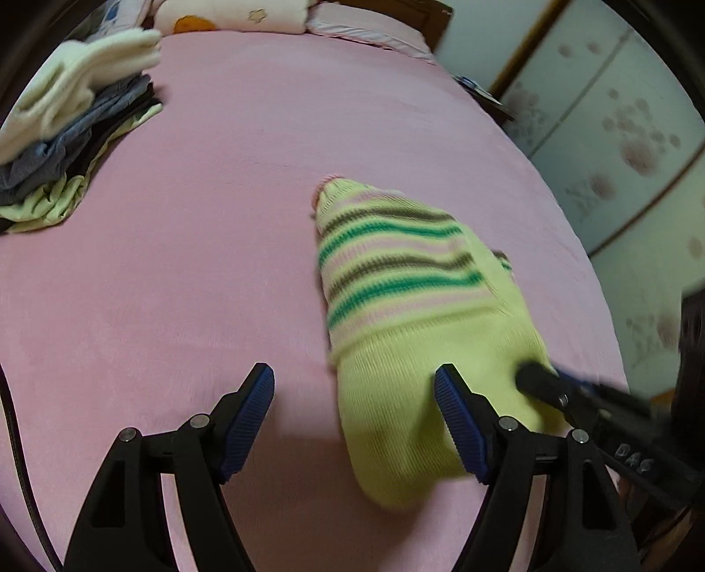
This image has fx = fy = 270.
**Is the yellow-green striped sweater at [409, 308] more distant from the camera than 30 cm? Write 1 for yes and 0 for no.**
0

**Is pixel [312, 441] more distant from the camera than 7 cm? Write 1 for yes and 0 for no.**
1

**Is pixel [486, 214] more distant from the camera than 10 cm? Write 1 for yes and 0 for no.**
1

**Is pixel [334, 110] more distant from the camera than 20 cm? Write 1 for yes and 0 for no.**
1

**Is pixel [342, 289] more distant from the camera than 10 cm? Write 1 for yes and 0 for no.**
1

